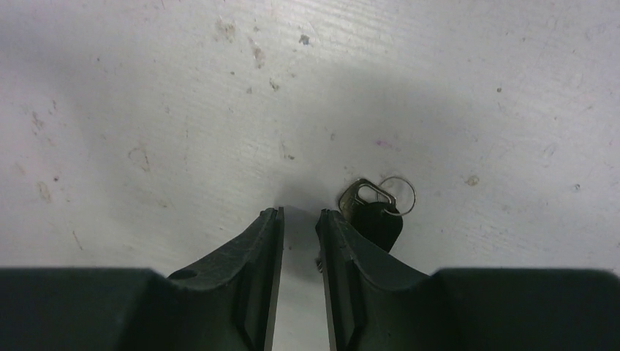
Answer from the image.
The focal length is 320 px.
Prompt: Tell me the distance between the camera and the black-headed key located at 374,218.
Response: 0.148 meters.

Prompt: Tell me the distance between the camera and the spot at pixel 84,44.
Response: 0.139 meters.

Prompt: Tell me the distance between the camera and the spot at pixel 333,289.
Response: 0.108 meters.

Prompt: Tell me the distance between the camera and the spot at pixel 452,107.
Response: 0.132 meters.

